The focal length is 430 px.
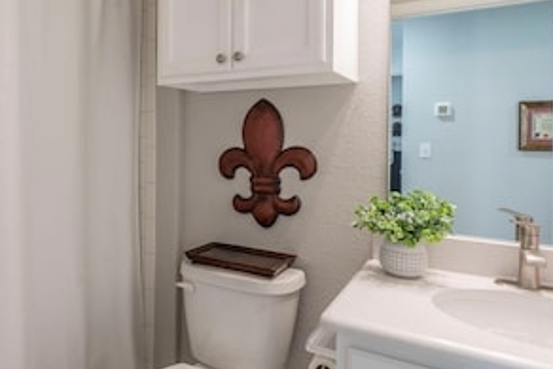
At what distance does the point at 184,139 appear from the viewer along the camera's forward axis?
169cm

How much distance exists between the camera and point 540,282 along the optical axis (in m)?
1.30

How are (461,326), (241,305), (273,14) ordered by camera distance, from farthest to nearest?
(241,305) → (273,14) → (461,326)

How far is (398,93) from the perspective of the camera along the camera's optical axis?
1.42 metres

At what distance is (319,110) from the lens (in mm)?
1497

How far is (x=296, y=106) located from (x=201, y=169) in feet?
1.46

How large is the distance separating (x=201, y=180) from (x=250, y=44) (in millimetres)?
633

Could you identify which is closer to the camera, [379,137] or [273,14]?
[273,14]

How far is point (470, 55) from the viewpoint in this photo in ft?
4.46

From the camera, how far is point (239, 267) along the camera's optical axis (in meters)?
1.42

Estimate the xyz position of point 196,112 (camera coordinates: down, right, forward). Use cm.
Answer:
(-29, -34, 165)

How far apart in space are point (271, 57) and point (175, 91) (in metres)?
0.57

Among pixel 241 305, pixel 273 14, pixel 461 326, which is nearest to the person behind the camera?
pixel 461 326

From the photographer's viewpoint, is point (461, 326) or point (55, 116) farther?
point (55, 116)

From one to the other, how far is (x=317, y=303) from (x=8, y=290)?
3.23 feet

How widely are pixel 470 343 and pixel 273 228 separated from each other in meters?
0.77

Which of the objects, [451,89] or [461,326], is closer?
[461,326]

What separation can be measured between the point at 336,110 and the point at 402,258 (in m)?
0.50

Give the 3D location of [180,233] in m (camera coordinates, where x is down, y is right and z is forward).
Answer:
(0.19, -0.41, 1.72)

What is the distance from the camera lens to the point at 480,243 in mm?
1380

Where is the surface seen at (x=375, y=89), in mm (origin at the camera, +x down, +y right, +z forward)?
(-307, 282, 1430)

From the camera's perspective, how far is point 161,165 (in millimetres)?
1709

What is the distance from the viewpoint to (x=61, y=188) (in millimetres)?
1348
